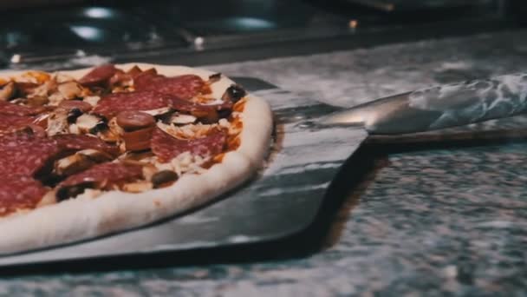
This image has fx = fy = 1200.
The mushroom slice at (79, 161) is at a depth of 0.877 m.
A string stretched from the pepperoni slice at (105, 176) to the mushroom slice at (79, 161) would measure 0.040 m.
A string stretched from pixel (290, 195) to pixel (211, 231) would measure 0.076 m.
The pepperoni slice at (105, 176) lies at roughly 0.846 m from the camera.
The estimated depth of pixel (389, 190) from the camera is 0.919 m.
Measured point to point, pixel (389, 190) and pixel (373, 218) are 0.057 m apart.
